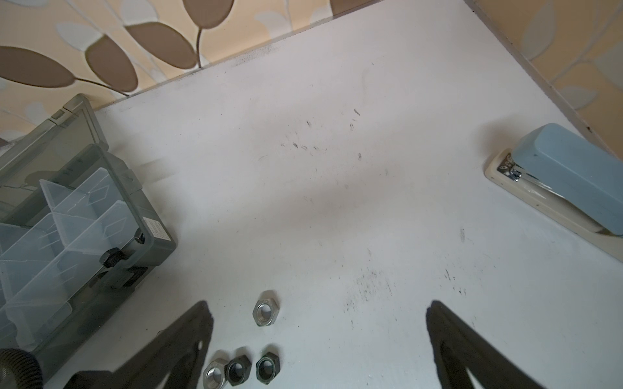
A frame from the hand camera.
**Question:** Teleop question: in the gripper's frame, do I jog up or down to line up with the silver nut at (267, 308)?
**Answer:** down

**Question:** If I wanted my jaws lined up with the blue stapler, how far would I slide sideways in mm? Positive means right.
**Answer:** 205

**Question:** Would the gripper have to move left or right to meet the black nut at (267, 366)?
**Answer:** left

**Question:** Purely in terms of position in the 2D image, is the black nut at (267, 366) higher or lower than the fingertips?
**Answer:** lower

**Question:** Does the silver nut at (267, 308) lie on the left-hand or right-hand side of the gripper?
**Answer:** left

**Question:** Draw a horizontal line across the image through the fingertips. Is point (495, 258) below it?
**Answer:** no

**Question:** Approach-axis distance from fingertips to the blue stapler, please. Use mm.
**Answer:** 114

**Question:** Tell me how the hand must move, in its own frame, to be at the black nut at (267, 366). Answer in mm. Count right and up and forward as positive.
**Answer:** [-52, -161, 61]

